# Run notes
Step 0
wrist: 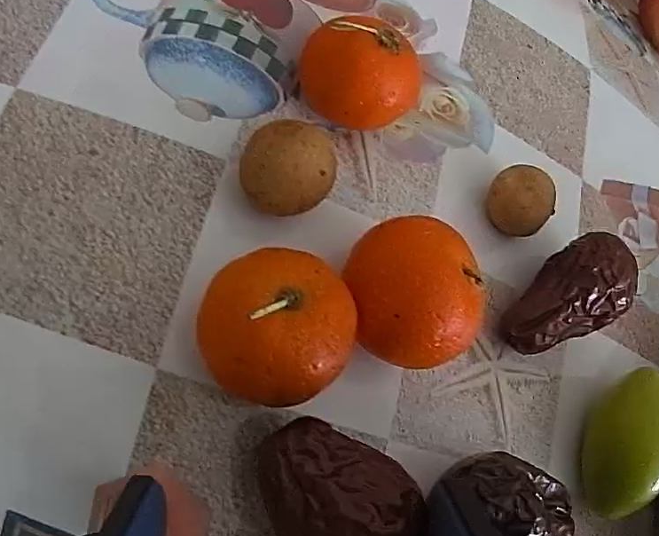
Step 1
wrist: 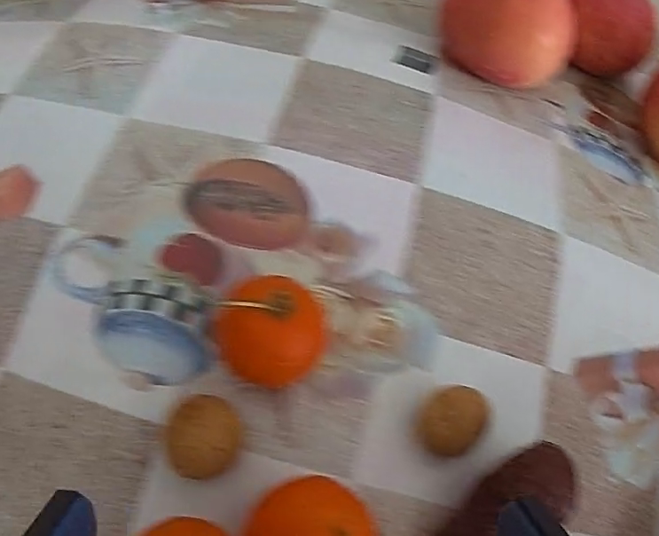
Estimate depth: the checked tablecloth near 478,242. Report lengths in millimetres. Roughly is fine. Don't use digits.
Two hundred twenty millimetres.
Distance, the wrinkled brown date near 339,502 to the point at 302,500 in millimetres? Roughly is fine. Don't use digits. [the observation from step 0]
Eight millimetres.
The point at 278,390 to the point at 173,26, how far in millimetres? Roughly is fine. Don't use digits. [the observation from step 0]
One hundred sixteen millimetres.
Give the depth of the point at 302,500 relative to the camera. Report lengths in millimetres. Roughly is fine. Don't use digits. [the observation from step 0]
One hundred eleven millimetres.
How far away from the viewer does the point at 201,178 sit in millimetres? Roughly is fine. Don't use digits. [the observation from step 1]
Two hundred seventeen millimetres.
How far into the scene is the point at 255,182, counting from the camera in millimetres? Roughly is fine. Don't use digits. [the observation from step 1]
Two hundred nineteen millimetres.
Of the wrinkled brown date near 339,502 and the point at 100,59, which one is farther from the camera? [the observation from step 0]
The point at 100,59.
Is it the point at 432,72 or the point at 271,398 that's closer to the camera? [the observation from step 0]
The point at 271,398.
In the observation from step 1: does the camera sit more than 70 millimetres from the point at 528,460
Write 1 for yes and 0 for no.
1
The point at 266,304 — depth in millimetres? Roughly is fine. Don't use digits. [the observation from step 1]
One hundred sixty-four millimetres.
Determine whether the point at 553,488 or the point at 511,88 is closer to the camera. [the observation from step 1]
The point at 553,488.
